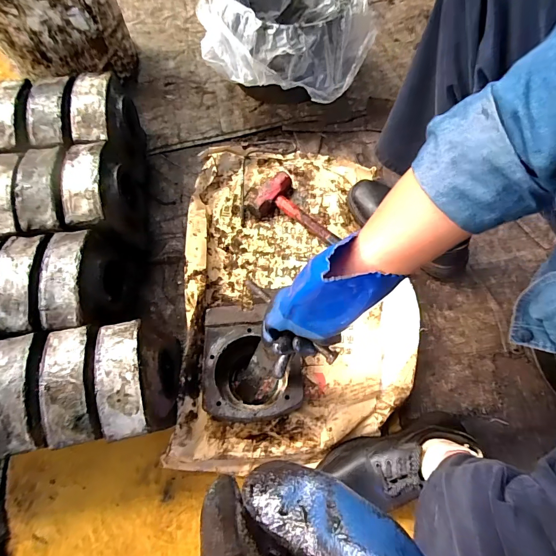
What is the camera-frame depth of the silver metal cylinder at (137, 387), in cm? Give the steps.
Edges: (137, 320), (137, 435)
True span across the line of sight: about 17.6 cm
Apparent span = 435 - 320 = 115 px
Focal length: about 350 px
Distance from the camera = focal length * true span / apparent span = 350 * 17.6 / 115 = 53.6 cm
